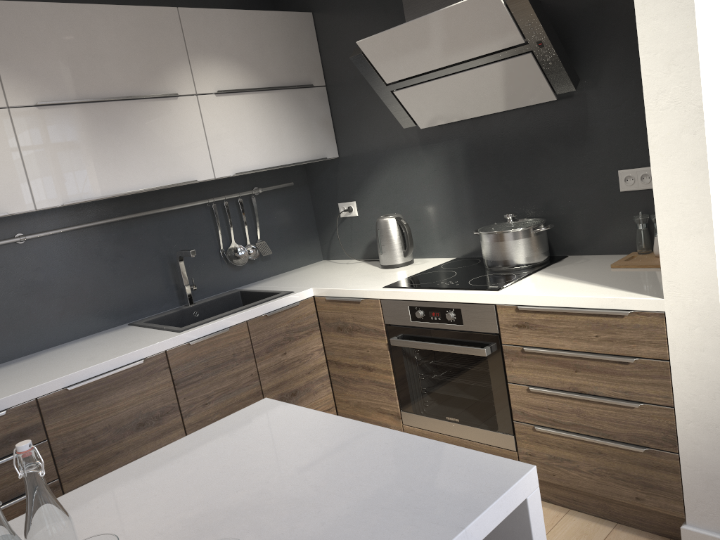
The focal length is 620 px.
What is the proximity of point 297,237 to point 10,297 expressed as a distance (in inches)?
62.4

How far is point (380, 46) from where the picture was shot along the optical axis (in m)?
2.66

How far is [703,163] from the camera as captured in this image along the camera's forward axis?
1694mm

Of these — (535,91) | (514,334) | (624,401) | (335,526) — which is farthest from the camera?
(535,91)

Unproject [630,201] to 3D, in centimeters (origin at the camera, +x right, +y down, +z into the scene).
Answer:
(107, -27, 246)

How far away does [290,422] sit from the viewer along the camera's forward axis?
4.77 ft

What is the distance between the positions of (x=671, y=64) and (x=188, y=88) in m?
2.06

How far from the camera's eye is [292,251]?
3.72 meters

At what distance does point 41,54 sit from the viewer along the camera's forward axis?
8.09 feet

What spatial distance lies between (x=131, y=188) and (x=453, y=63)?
1.47 m

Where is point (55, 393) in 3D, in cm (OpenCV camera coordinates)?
(-109, 44, 223)

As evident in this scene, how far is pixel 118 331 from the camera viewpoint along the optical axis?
287 centimetres

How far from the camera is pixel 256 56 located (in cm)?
317

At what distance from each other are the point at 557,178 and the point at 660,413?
109cm

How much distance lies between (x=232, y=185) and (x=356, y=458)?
2.47 meters

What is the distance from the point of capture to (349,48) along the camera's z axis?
10.8 ft

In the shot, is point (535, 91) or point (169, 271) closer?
point (535, 91)

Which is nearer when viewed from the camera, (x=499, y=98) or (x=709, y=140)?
(x=709, y=140)

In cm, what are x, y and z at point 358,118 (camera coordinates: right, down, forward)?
(-1, -82, 338)

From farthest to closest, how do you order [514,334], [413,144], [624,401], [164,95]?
[413,144] → [164,95] → [514,334] → [624,401]

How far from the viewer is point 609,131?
2.45m

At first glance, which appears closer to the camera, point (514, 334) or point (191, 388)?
point (514, 334)

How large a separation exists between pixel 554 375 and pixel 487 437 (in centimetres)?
46
